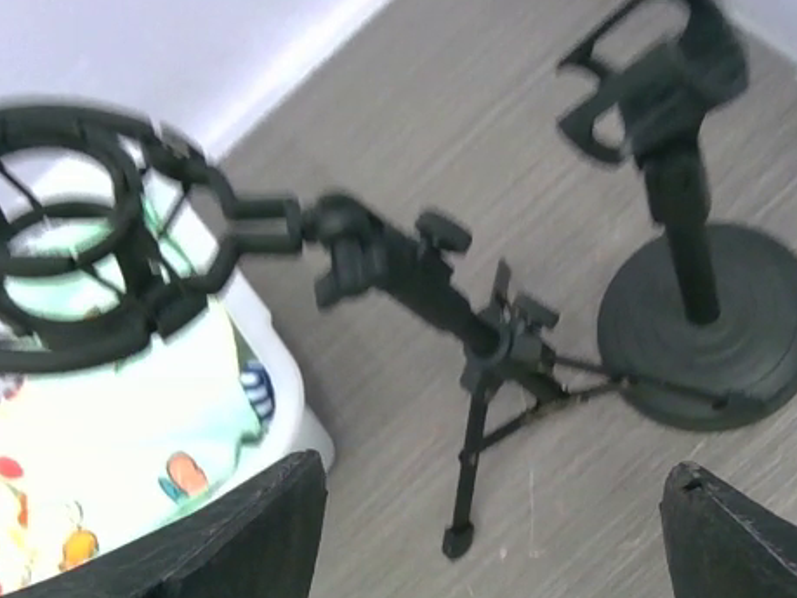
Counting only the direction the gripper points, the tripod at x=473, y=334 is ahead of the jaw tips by 12 cm.
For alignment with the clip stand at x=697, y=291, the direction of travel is right.
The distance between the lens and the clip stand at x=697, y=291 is 34 cm.
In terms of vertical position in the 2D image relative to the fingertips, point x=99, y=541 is further down.
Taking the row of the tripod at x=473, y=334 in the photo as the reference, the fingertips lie below it.
